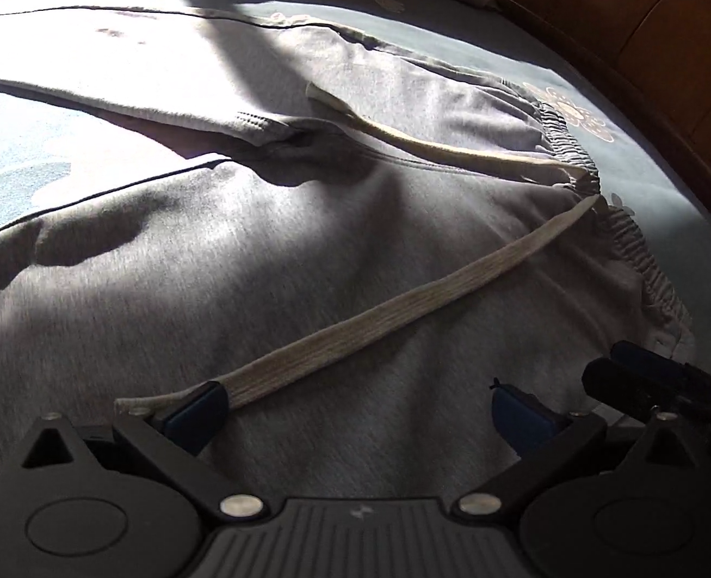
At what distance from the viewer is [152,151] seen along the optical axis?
20.9 centimetres

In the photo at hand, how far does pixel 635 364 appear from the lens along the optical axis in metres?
0.217

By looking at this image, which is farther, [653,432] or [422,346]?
[422,346]

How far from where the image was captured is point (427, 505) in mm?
61

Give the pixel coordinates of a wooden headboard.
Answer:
(691, 43)

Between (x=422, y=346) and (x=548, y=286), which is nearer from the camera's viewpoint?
(x=422, y=346)

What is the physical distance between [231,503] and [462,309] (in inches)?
6.39

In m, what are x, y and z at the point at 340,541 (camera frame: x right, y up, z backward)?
(-0.002, -0.038, -0.053)

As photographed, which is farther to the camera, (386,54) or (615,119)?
(615,119)

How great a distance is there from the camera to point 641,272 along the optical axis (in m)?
0.273

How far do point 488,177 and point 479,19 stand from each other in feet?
2.392

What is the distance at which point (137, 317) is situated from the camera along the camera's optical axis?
0.148 m

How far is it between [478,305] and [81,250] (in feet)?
0.659

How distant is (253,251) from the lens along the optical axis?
0.180 metres

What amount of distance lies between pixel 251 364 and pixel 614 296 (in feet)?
0.815

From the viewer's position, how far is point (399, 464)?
14.9cm

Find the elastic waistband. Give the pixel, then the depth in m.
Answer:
(632, 239), 0.282 m

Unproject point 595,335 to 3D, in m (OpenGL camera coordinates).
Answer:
(0.154, -0.030, -0.228)

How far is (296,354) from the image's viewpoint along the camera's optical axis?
159 mm
